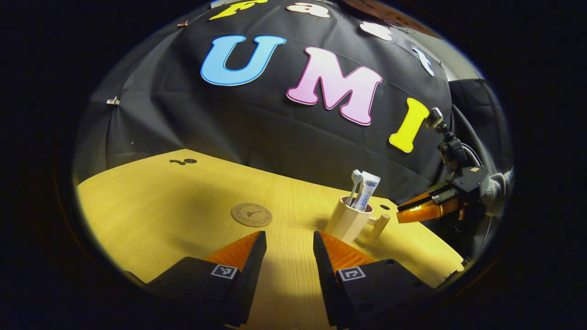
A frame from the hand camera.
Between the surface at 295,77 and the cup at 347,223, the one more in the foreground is the cup at 347,223.
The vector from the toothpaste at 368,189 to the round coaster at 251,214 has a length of 25 centimetres.
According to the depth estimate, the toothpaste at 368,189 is 25 centimetres from the camera.
